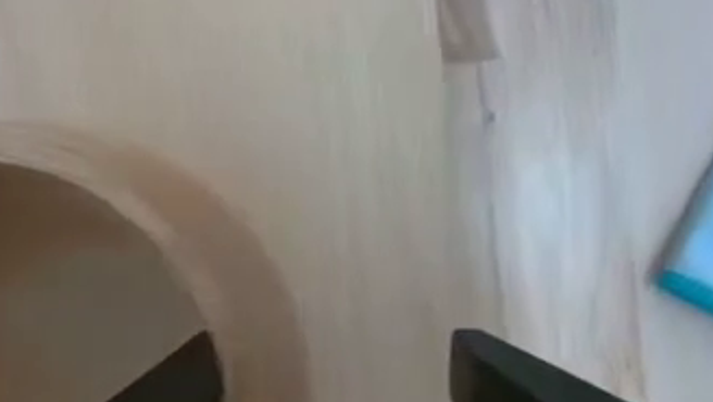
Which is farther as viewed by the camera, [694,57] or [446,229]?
[694,57]

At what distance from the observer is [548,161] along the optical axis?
0.304 m

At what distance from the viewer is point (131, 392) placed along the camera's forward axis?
0.078 m

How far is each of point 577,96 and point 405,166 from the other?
17.1 cm

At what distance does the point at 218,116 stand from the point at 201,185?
16mm

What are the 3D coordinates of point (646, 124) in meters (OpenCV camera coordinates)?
(0.116, -0.030, 0.304)

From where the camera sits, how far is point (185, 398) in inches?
3.11

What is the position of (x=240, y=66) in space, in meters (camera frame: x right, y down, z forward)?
(-0.026, -0.030, 0.158)

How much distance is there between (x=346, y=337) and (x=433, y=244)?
0.091ft

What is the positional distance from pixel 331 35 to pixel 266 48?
1.5cm

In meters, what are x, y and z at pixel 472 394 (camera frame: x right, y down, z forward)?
(0.015, 0.026, 0.097)

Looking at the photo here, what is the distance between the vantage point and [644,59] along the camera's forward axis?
305mm

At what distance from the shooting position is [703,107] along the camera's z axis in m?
0.304

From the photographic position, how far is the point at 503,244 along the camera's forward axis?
302 millimetres

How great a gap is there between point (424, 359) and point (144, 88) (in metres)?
0.087

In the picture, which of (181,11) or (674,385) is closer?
(181,11)

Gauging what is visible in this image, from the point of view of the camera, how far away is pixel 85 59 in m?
0.158

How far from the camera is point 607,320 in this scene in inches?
11.79

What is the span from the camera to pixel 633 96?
305mm

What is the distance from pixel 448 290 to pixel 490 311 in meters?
0.152
